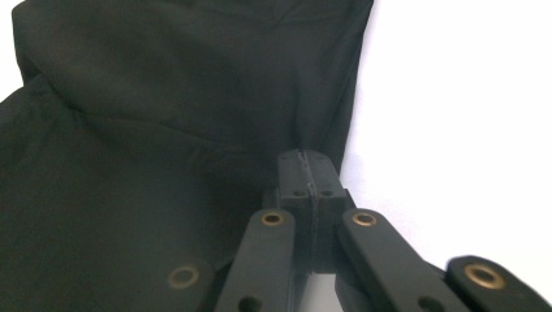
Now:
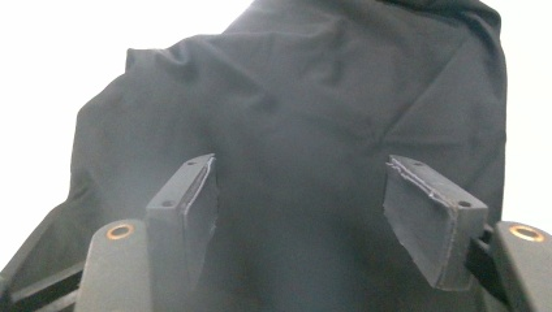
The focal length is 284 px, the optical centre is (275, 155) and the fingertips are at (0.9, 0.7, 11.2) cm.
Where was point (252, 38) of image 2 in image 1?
out of view
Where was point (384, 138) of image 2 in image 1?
[283, 20]
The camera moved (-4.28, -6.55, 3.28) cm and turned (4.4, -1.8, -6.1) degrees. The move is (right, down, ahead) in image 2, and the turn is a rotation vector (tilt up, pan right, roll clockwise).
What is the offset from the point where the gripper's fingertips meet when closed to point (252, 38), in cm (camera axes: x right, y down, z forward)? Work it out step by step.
Match in image 1: out of view, so can't triangulate
Depth by eye ≈ 22.0 cm
Right of the camera = (x - centre x) × depth / focal length = (252 - 275) × 22.0 / 284 = -1.8 cm
Down from the camera = (y - centre y) × depth / focal length = (38 - 155) × 22.0 / 284 = -9.1 cm
Offset = (right, down, depth) - fingertips = (-1.8, -9.1, 22.0) - (0.9, 0.7, 11.2) = (-2.7, -9.8, 10.8) cm
Between the fingers? no
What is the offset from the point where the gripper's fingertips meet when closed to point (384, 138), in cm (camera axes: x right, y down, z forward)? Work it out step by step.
Match in image 1: (283, 20)
Lens distortion: small
Without the rotation = (283, 20) rotated by (-4.4, 1.8, 6.1) degrees = (304, 48)
Shift in y = 48 - 138 = -90 px
Pixels from centre = 48 - 155 = -107 px
Depth = (focal length × move down - pixels from centre × move ahead) / shift = (284 × (-6.55) - (-107) × 3.28) / (-90) = (-1860.2 - (-350.96)) / (-90) = -1509.24 / (-90) = 16.8 cm
Right of the camera = (x - centre x) × depth / focal length = (384 - 275) × 16.8 / 284 = 6.4 cm
Down from the camera = (y - centre y) × depth / focal length = (138 - 155) × 16.8 / 284 = -1.0 cm
Offset = (right, down, depth) - fingertips = (6.4, -1.0, 16.8) - (0.9, 0.7, 11.2) = (5.5, -1.7, 5.6) cm
Between the fingers? no
